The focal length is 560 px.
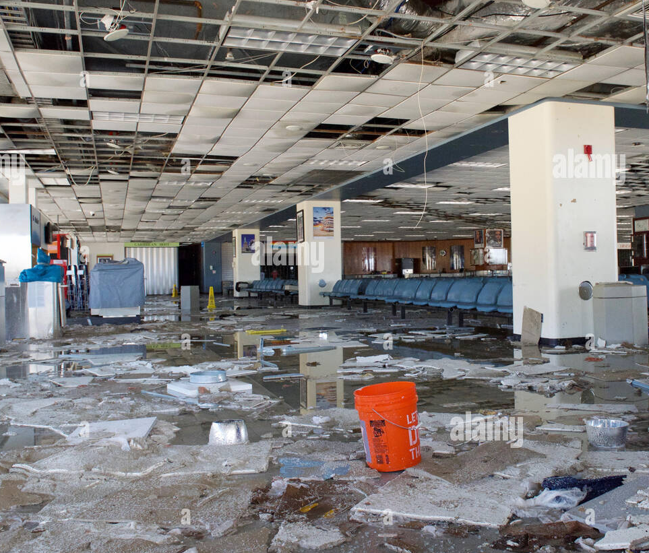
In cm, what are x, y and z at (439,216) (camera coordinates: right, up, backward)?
(500, 261, -2495)

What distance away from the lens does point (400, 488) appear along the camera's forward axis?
8.35 ft

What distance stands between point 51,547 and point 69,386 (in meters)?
3.54

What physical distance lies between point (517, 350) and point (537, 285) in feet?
4.80

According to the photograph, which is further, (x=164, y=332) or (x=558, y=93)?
(x=164, y=332)

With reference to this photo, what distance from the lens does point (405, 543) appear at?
6.61 feet

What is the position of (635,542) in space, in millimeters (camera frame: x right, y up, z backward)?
(1074, -924, -2004)

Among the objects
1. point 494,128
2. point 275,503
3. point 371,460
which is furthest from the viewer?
point 494,128

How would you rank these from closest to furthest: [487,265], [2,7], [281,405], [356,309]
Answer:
1. [281,405]
2. [2,7]
3. [356,309]
4. [487,265]

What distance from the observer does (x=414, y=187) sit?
1657 cm

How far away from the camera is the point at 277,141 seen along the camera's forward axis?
1146 cm

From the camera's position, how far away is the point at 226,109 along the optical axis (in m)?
9.24

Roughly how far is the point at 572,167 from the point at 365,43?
13.0 feet

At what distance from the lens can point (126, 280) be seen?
13.4 m

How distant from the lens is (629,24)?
6671mm

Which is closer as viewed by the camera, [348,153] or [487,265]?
[348,153]

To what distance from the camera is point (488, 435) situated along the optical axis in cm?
342

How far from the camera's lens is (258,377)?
18.7 ft

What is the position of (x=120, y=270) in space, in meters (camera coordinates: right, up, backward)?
(-4.96, 0.15, -13.33)

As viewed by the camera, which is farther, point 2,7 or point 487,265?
point 487,265

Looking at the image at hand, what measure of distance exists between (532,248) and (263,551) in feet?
26.2

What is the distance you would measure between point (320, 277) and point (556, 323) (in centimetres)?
1067

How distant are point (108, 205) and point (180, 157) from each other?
331 inches
